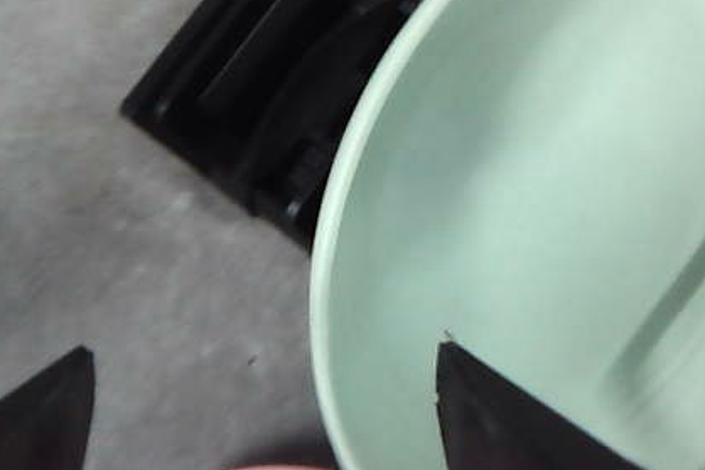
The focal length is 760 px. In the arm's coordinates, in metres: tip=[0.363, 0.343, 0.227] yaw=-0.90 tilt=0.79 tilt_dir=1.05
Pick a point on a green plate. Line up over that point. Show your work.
Green plate: pixel (557, 189)
Where the gripper would land: (363, 403)
Gap right in the picture: about 0.051 m
Gap up in the picture: about 0.059 m
Picture right, in the arm's axes = (cos(yaw), sin(yaw)) = (cos(-0.90), sin(-0.90)) = (0.622, -0.783)
Picture up, in the arm's axes = (-sin(yaw), cos(yaw)) = (0.783, 0.622)
Move = gap right * picture right + gap up * picture up = 0.051 * (0.622, -0.783) + 0.059 * (0.783, 0.622) = (0.078, -0.003) m
Target = tip + move = (0.363, 0.343) + (0.078, -0.003) = (0.441, 0.340) m
Length of the move = sqrt(0.078^2 + (-0.003)^2) = 0.078 m
Lined up before the move (within 0.02 m)? 0.078 >= 0.02, so no
